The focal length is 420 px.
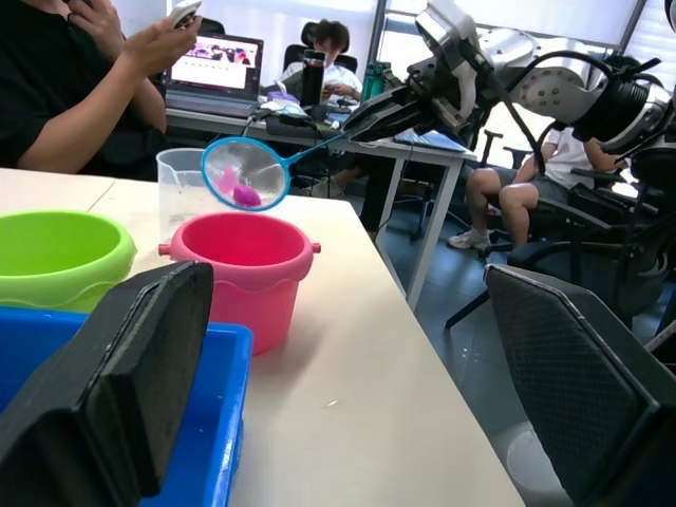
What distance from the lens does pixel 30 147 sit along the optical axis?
31.68 inches

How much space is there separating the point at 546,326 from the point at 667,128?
0.444 meters

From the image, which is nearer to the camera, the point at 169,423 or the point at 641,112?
the point at 169,423

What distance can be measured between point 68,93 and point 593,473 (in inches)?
41.91

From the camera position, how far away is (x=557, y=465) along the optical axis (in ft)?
0.243

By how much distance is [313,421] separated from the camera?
325 millimetres

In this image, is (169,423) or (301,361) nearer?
(169,423)

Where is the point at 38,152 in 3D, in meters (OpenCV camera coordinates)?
(-0.572, -0.195, 0.811)

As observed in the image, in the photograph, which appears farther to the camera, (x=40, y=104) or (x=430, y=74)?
(x=40, y=104)

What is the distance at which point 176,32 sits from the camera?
81.8 cm

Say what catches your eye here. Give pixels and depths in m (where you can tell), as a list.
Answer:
- net (245,172)
- pink bucket (248,269): 0.323 m

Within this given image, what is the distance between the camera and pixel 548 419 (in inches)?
2.98

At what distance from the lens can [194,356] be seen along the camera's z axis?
8.5cm

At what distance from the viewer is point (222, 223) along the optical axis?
1.283 feet

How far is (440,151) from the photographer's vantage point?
4.353ft

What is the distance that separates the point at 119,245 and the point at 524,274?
0.310 metres

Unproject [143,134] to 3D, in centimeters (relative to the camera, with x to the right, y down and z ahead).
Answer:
(-43.8, -27.3, 96.3)

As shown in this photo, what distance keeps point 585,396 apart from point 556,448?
15mm
